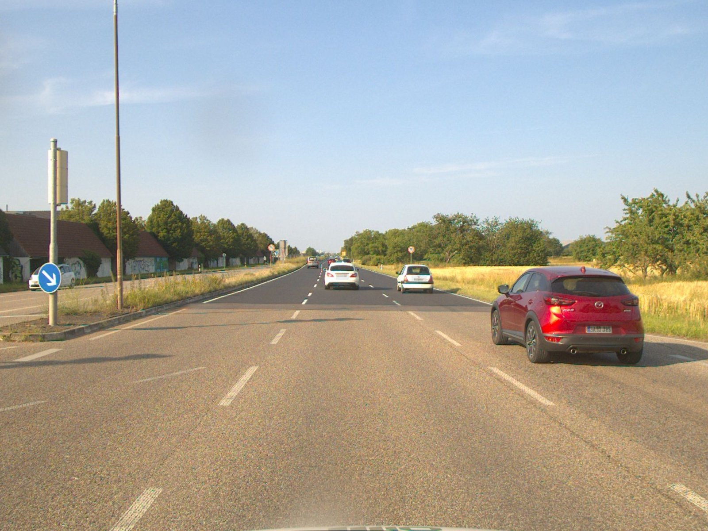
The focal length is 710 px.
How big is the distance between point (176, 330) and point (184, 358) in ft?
15.4

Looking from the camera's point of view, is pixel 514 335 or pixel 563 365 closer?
pixel 563 365

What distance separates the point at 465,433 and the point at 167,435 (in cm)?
269

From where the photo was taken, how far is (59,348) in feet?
41.2

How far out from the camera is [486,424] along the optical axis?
6.99 meters

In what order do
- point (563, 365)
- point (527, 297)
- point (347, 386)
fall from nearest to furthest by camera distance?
point (347, 386) < point (563, 365) < point (527, 297)

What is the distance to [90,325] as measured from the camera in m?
15.5

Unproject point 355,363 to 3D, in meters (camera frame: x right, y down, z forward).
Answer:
(0.02, 1.45, 11.13)

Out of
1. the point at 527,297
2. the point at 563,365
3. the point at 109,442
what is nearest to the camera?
the point at 109,442

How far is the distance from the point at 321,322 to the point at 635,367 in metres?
9.17

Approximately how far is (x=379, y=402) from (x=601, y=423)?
2.32 m

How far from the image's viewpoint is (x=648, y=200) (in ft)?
138

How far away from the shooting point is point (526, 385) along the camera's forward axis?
30.5 ft

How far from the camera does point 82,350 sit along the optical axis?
12347 millimetres

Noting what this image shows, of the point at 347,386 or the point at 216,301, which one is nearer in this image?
the point at 347,386

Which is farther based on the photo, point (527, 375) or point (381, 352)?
point (381, 352)

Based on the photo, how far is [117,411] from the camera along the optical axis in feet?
24.0

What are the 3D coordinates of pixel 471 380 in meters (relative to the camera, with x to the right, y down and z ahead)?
(1.56, 1.47, 9.55)

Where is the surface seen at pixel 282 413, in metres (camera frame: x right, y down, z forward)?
(-0.74, 1.46, 7.43)

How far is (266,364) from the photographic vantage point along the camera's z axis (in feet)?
35.6

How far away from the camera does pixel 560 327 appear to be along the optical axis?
10.6 metres

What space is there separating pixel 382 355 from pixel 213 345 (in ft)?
10.4

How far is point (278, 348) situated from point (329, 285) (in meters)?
25.0
